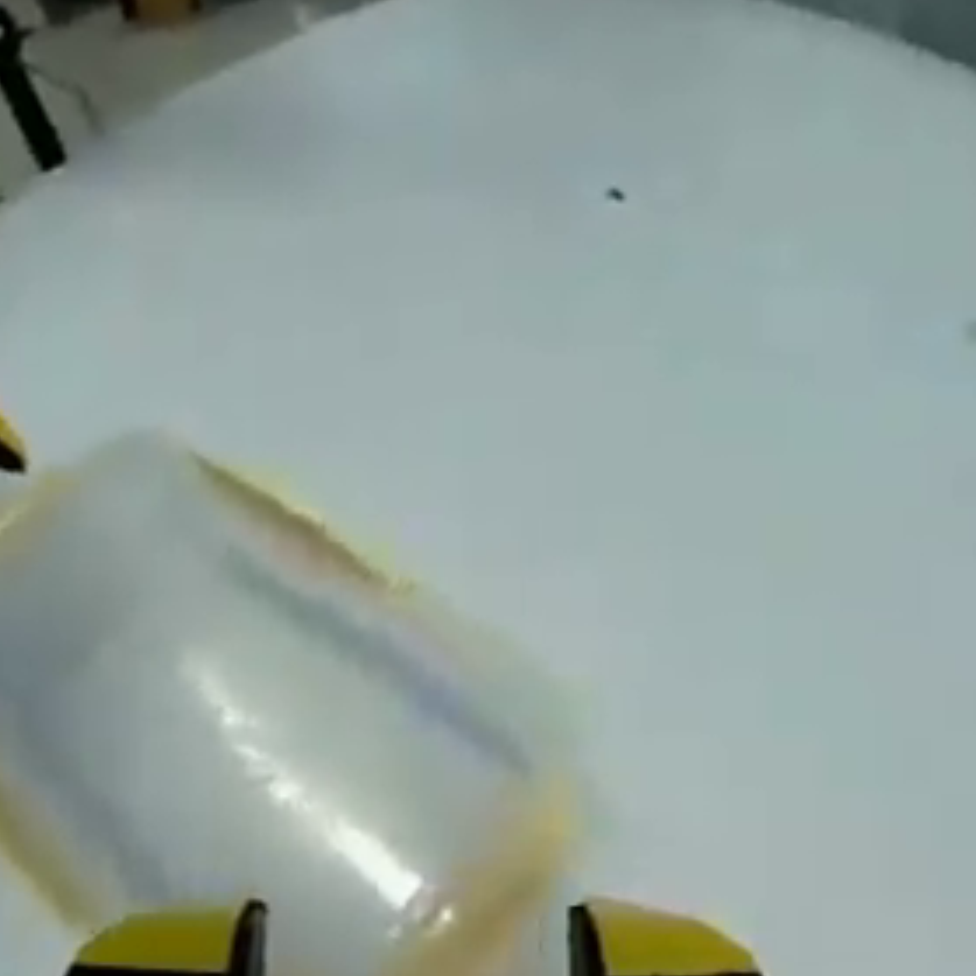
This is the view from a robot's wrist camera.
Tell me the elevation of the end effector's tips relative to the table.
I'd estimate 2.9 inches.
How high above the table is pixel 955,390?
It's 0.0 inches up.
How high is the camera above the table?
It's 8.4 inches up.
